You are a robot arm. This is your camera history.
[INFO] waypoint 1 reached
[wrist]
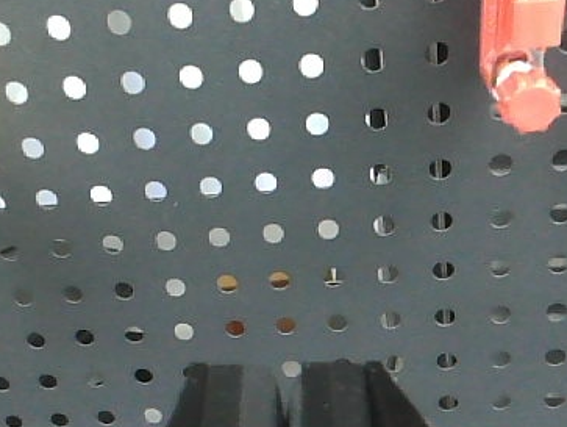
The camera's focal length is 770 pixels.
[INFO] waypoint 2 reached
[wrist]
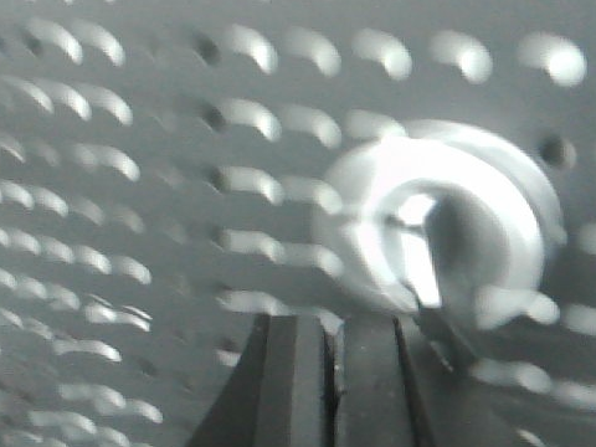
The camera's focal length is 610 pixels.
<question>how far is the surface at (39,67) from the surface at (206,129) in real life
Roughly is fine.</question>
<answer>6 cm</answer>
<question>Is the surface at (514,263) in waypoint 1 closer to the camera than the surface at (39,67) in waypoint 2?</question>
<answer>No</answer>
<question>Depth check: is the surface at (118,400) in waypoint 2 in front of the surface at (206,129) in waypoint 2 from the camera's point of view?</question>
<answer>No</answer>
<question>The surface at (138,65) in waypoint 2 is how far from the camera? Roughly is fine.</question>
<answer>16 cm</answer>
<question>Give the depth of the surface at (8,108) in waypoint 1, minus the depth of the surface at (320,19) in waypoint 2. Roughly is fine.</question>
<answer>8 cm</answer>
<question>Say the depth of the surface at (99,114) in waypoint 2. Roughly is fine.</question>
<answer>17 cm</answer>
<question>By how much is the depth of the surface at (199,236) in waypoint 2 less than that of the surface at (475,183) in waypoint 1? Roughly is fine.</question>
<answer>4 cm</answer>
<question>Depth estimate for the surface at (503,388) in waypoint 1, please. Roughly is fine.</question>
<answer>24 cm</answer>
